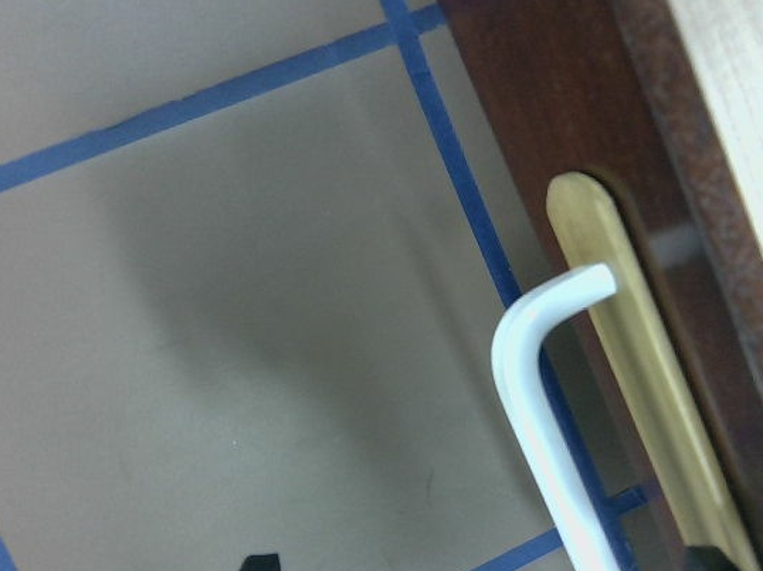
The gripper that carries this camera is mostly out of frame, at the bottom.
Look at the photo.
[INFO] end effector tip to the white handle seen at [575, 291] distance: 0.071 m.
